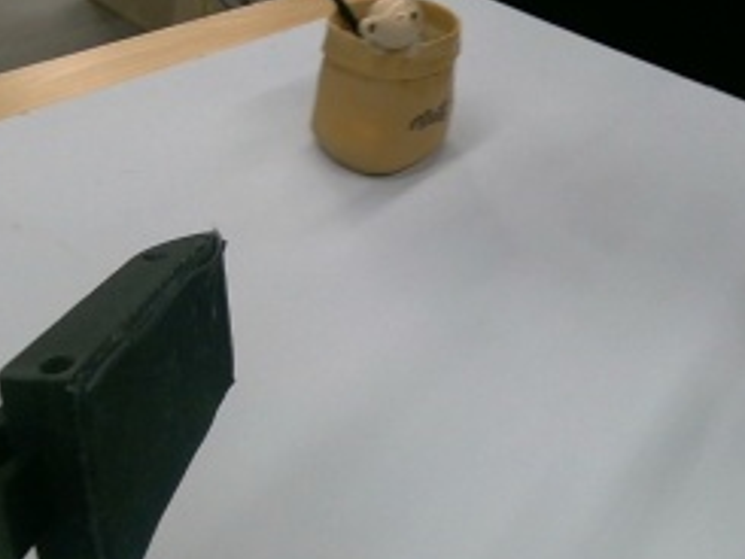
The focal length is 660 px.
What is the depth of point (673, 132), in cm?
46.0
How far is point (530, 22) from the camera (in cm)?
58.9
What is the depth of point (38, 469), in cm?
6.2
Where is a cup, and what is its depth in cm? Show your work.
Pixel: (384, 101)
Opposite edges: (321, 75), (450, 95)
Span in the image = √((450 − 321)² + (95 − 75)²) = 131 px
True span ≈ 7.2 cm
Distance from the camera = focal length × true span ÷ span in the image = 660 × 7.2 ÷ 131 = 36.3 cm
